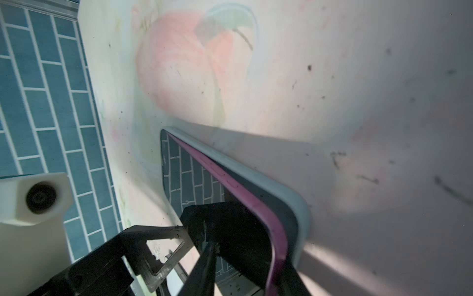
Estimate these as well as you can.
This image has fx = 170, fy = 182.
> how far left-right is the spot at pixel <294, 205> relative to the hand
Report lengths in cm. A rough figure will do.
It comes to 3 cm right.
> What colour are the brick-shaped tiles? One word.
Blue
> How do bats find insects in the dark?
Many bats use echolocation, making calls and listening for the echoes.
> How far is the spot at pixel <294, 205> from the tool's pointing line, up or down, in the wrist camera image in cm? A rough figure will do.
It's 3 cm up.
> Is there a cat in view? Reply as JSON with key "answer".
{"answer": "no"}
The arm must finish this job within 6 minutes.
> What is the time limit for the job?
6 minutes
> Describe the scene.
A pale, marked surface with a faint pinkish patch fills most of the view, with a brick-patterned area along the left. Dark gripper parts are at the lower left, beside a thin, rounded object with a pink edge and a shiny face that seems to reflect the brick pattern.
